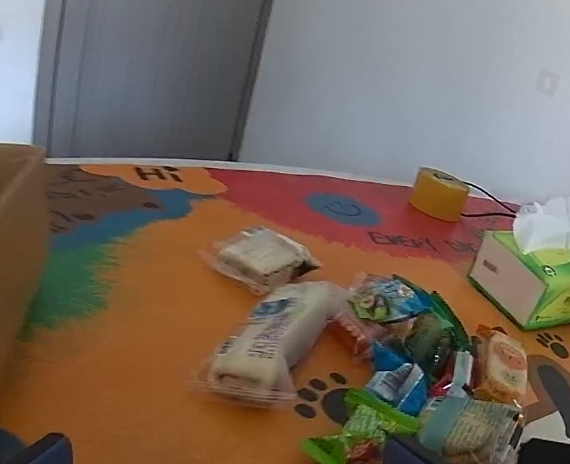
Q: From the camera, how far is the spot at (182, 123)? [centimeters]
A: Close to 208.8 cm.
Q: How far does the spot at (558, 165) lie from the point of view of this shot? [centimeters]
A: Maybe 94.9 cm.
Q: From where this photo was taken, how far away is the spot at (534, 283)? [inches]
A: Around 17.9 in.
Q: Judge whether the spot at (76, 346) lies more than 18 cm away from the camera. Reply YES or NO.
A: YES
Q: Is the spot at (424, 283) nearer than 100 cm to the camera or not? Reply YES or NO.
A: YES
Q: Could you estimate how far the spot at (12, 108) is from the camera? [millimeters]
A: Close to 1716 mm.
